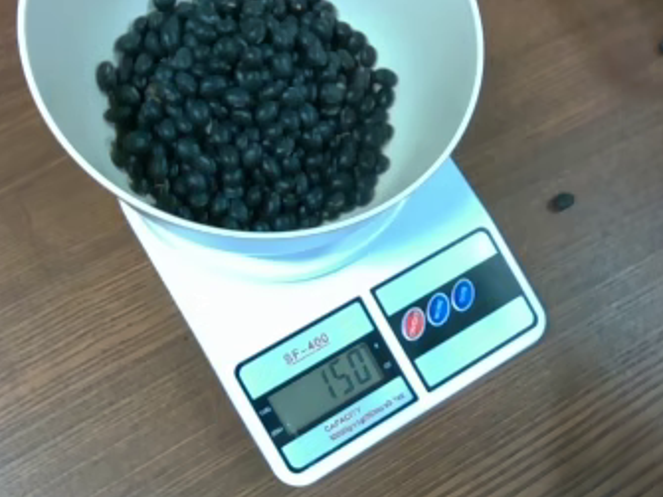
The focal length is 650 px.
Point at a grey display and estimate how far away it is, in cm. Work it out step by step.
Location: (347, 375)
Opposite edges: (280, 417), (375, 360)
Span in the image = sqrt((375 - 280)**2 + (417 - 360)**2) = 111 px
Physical span ~ 5.1 cm
Distance = focal length * physical span / span in the image = 650 * 5.1 / 111 = 29.9 cm
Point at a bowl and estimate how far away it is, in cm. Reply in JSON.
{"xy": [418, 18], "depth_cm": 27.5}
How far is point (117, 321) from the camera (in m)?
0.305
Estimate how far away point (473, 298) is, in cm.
30.9
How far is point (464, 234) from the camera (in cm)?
31.2
